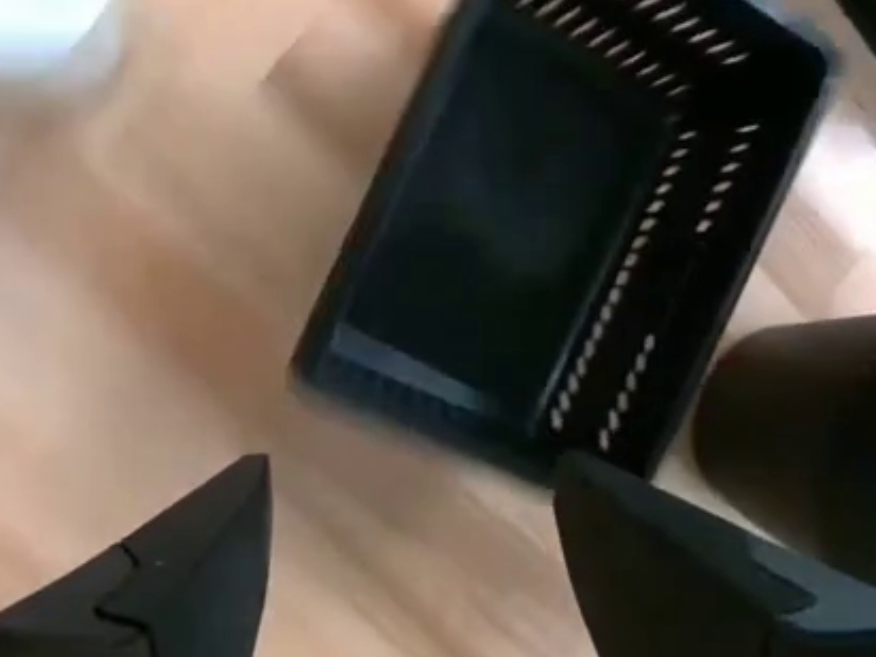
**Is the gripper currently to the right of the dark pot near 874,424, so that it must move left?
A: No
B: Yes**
A

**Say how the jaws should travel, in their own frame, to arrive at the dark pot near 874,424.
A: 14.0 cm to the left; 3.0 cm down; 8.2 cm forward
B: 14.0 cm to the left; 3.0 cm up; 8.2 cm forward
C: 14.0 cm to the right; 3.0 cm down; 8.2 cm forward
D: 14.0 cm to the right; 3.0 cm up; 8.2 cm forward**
C

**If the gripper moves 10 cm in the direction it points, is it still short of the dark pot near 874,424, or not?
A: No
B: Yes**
A

